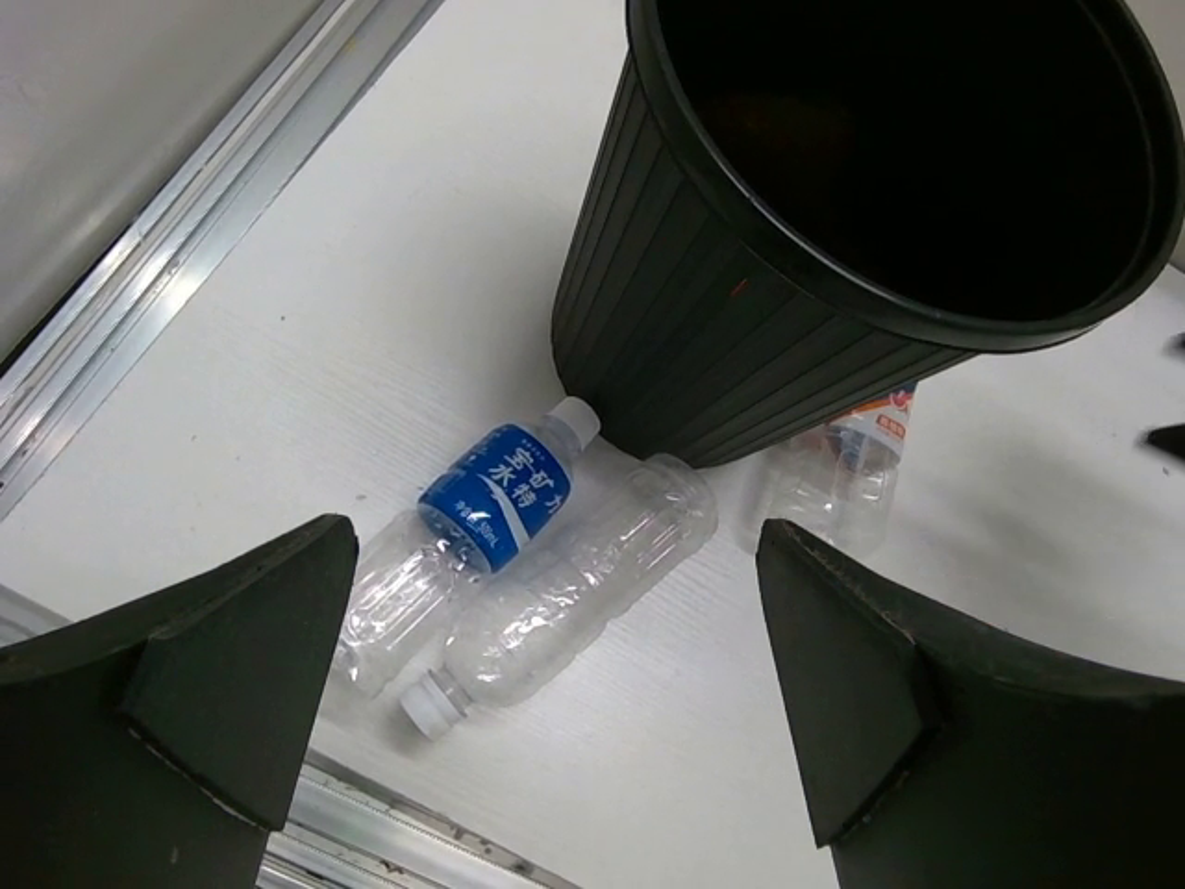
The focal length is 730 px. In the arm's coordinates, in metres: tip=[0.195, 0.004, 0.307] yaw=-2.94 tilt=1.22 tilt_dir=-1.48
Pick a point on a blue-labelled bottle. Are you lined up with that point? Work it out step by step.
Blue-labelled bottle: pixel (486, 525)
Going straight down, the gripper lands at: (431, 631)
Gap right in the picture: about 0.022 m
Gap up in the picture: about 0.053 m
Picture right, in the arm's axes = (cos(yaw), sin(yaw)) = (cos(-2.94), sin(-2.94)) = (-0.980, -0.200)
Picture up, in the arm's axes = (-sin(yaw), cos(yaw)) = (0.200, -0.980)
Move = gap right * picture right + gap up * picture up = 0.022 * (-0.980, -0.200) + 0.053 * (0.200, -0.980) = (-0.011, -0.056) m
Target = tip + move = (0.195, 0.004) + (-0.011, -0.056) = (0.184, -0.052) m
Length of the move = sqrt((-0.011)^2 + (-0.056)^2) = 0.057 m
Lined up (within 0.02 m)? 0.057 >= 0.02, so no
